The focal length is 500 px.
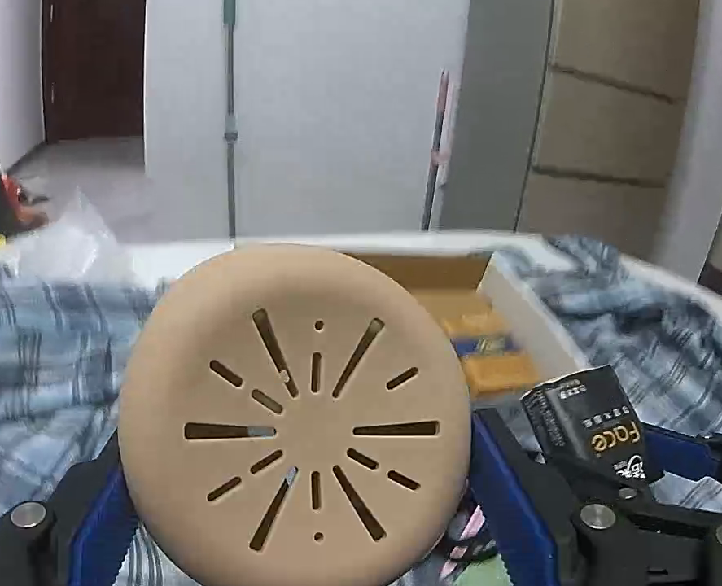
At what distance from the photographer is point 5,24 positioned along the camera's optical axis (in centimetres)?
229.5

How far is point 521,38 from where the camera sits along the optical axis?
109.2 cm

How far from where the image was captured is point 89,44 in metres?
3.098

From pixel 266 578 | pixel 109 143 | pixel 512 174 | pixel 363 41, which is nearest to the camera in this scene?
pixel 266 578

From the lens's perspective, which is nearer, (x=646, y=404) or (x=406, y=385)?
(x=406, y=385)

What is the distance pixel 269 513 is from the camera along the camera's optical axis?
3.53 inches

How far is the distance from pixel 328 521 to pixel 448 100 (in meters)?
1.555

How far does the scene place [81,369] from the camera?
26.2cm

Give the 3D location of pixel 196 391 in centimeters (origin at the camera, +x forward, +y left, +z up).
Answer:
(8.9, 3.1, -1.9)

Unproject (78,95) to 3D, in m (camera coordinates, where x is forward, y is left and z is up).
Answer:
(3.276, 2.206, 1.570)

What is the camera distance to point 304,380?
0.324ft

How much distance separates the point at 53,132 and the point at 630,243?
13.234 ft

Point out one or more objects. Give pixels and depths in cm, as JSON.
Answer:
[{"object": "tan disc", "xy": [295, 429], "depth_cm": 9.6}]

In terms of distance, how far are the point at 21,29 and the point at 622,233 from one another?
12.423ft

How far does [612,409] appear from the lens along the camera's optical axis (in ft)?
0.666

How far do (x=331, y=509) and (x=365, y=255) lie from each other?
344 mm

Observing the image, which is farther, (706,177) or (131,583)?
(706,177)

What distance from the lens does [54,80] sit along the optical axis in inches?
124.18
